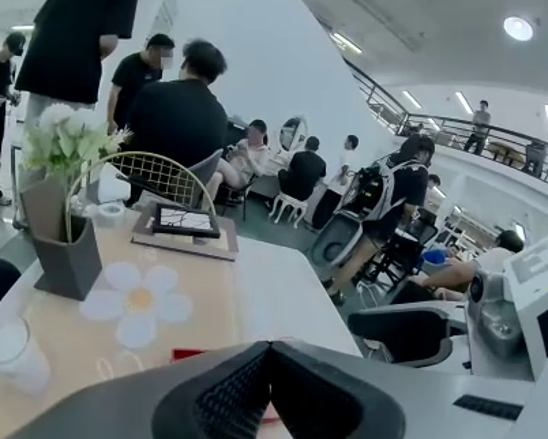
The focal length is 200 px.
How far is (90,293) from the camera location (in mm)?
237

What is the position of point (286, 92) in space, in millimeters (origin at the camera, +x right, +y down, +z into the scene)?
(201, -1924, 2883)

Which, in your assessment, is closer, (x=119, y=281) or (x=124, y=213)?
(x=119, y=281)

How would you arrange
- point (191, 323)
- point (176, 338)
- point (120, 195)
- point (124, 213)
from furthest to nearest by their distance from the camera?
point (120, 195) > point (124, 213) > point (191, 323) > point (176, 338)

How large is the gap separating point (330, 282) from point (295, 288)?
1.29 meters

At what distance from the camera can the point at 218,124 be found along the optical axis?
3.016 ft

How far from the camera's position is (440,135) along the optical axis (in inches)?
152.06

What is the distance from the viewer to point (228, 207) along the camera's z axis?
2561mm

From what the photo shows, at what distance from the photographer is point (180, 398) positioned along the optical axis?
0.04 meters

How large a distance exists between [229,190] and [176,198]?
1.23m

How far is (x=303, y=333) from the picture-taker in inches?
13.53

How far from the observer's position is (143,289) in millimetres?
294

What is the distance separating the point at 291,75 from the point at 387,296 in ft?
10.76

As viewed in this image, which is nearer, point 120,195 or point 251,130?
point 120,195

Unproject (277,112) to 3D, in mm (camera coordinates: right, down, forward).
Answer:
(57, -1612, 2951)

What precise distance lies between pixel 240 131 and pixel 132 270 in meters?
2.29

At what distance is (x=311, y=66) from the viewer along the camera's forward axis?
284.7cm
